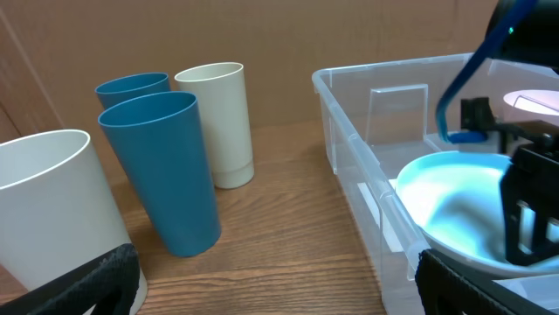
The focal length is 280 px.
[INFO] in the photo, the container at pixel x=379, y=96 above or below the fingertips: above
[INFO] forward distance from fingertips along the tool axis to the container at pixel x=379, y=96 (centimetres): 36.3
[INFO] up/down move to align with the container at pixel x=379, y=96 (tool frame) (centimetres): down 3.4
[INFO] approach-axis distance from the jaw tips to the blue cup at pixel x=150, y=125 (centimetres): 14.8
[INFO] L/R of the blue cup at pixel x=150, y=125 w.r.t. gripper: left
